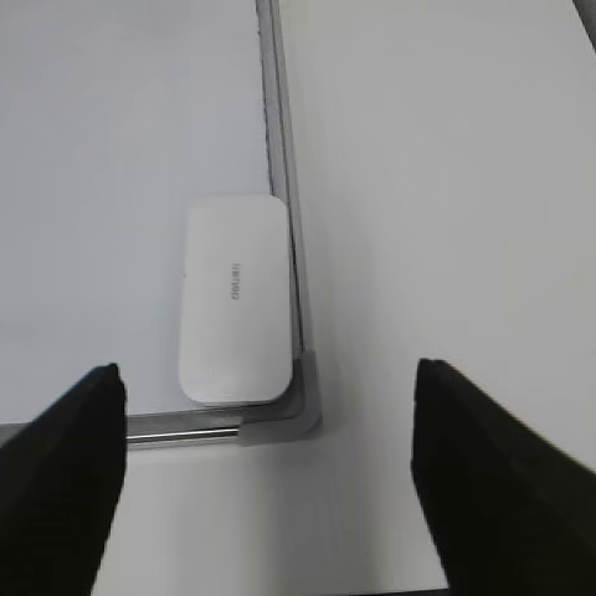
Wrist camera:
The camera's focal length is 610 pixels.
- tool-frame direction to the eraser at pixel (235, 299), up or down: down
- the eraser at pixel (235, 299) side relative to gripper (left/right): left
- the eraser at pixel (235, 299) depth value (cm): 34.0
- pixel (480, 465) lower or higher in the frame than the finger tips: lower
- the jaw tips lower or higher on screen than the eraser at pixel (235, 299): lower
